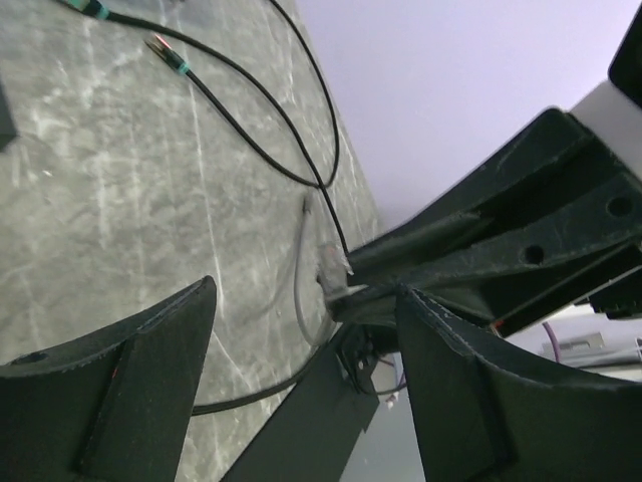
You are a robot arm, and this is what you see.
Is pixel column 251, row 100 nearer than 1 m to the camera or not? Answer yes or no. yes
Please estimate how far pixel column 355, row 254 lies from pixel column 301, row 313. The distance from pixel column 355, row 254 to pixel column 301, row 313 is 0.308 m.
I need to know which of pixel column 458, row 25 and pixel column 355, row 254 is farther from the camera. Between pixel column 355, row 254 and pixel column 458, row 25, the one that lies farther from the camera is pixel column 458, row 25.
